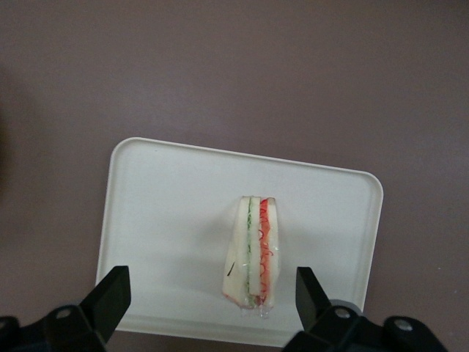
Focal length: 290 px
Distance of the tray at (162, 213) from the gripper fingertips (mm)?
=> 244
Is the sandwich left or right of the robot hand?
=> right
What is the projected distance from the fingertips to the sandwich along the approach direction (mm)?
=> 183
